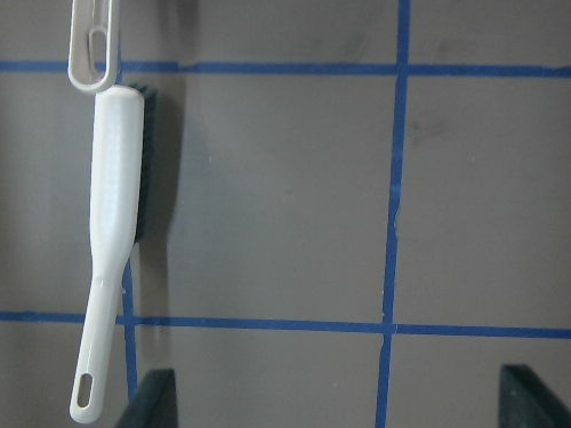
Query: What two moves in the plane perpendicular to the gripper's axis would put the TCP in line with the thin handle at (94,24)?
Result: 162 mm left, then 157 mm up
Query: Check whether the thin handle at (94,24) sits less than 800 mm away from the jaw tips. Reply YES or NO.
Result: YES
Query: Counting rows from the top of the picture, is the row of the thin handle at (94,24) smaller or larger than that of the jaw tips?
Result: smaller
